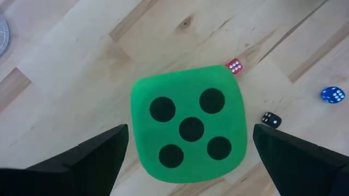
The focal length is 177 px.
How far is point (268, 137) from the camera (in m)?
0.092
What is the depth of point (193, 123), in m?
0.116
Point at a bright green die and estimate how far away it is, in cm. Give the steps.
Location: (188, 125)
Opposite edges: (180, 71), (199, 180)
Size in the image = sqrt((199 - 180)^2 + (180 - 71)^2) = 111 px
Physical size ≈ 7.6 cm
Depth = focal length * physical size / size in the image = 177 * 7.6 / 111 = 12.1 cm
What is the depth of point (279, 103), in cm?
19.6
